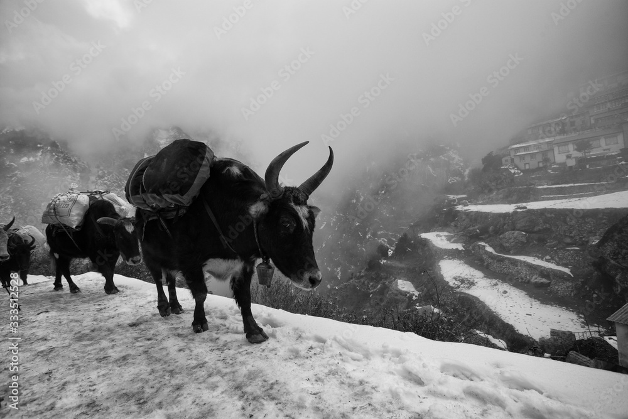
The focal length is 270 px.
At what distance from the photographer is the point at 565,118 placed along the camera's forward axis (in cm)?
6994

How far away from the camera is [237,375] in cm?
240

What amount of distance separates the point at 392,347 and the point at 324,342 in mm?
763

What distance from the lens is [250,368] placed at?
254 centimetres

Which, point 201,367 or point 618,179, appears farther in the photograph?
point 618,179

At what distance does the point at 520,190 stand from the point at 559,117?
121ft

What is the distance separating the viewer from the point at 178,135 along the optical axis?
171 feet

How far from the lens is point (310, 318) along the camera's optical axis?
3805 mm

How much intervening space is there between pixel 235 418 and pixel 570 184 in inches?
2829

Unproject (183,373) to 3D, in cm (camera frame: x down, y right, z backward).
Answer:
(149, -119, -246)

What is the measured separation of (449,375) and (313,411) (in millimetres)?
1232

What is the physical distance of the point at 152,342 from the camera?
3188 mm

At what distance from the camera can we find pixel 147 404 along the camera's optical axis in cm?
201

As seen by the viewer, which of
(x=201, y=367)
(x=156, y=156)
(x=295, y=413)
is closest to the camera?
(x=295, y=413)

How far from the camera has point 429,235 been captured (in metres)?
61.7

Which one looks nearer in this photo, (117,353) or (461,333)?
(117,353)

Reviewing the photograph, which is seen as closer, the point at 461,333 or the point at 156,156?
the point at 156,156

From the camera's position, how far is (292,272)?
2.66 metres

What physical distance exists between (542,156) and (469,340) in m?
79.3

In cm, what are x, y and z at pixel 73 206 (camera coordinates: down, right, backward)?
(-6, -528, -595)

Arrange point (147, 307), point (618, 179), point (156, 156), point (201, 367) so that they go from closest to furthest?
1. point (201, 367)
2. point (156, 156)
3. point (147, 307)
4. point (618, 179)

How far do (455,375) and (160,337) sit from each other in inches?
130

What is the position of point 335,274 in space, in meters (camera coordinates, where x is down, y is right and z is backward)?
(18.92, 6.34, -79.12)
